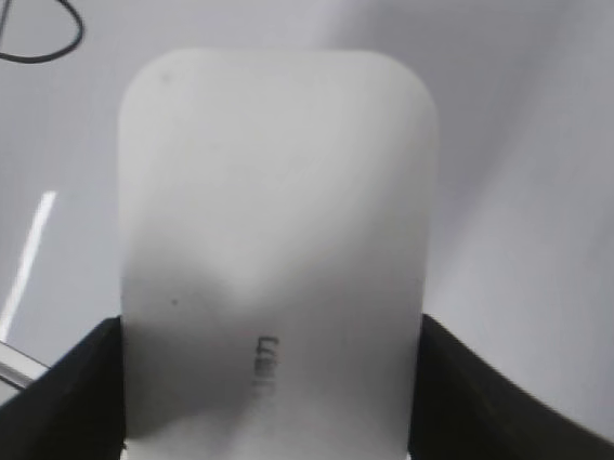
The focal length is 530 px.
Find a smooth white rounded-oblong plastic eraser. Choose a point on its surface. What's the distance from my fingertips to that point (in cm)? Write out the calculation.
Where the fingertips would meet: pixel (264, 351), depth ≈ 12.1 cm
Smooth white rounded-oblong plastic eraser: pixel (275, 168), depth ≈ 9.9 cm
Forward = object depth − fingertip depth = 9.9 − 12.1 = -2.2 cm
Right of the fingertips ≈ 0.2 cm
Down from the fingertips ≈ -3.9 cm
Total distance = √(forward² + right² + down²) = √((-2.2)² + 0.2² + (-3.9)²) = 4.5 cm
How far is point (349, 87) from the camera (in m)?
0.10
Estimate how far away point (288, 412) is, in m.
0.11
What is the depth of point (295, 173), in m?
0.10
